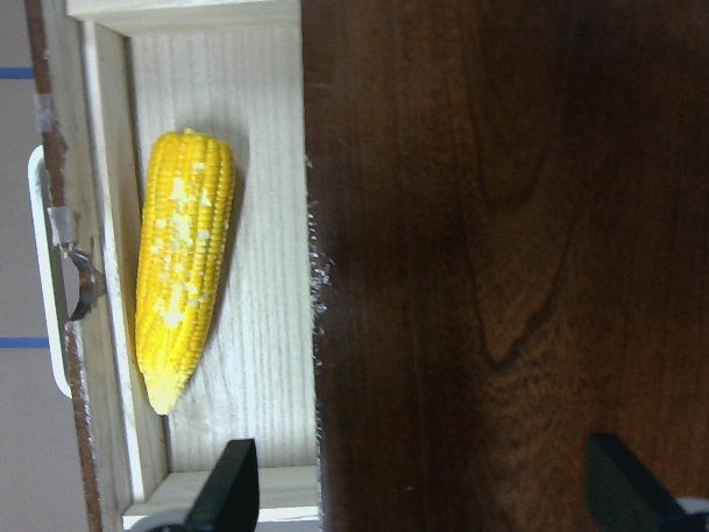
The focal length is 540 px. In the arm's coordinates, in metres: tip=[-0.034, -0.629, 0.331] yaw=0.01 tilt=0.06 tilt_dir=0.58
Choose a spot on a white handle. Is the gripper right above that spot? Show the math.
White handle: pixel (50, 263)
Spot straight below the gripper: (388, 345)
Offset right in the picture ≈ -0.206 m
Offset up in the picture ≈ 0.043 m
Picture right, in the arm's axes = (cos(yaw), sin(yaw)) = (cos(0.01), sin(0.01)) = (1.000, 0.010)
Picture up, in the arm's axes = (-sin(yaw), cos(yaw)) = (-0.010, 1.000)
Move = offset right × picture right + offset up × picture up = -0.206 × (1.000, 0.010) + 0.043 × (-0.010, 1.000) = (-0.206, 0.041) m
Target = tip + move = (-0.034, -0.629) + (-0.206, 0.041) = (-0.240, -0.588) m
Distance to move = √((-0.206)² + 0.041²) = 0.210 m
Lined up (within 0.02 m)? 0.210 ≥ 0.02, so no
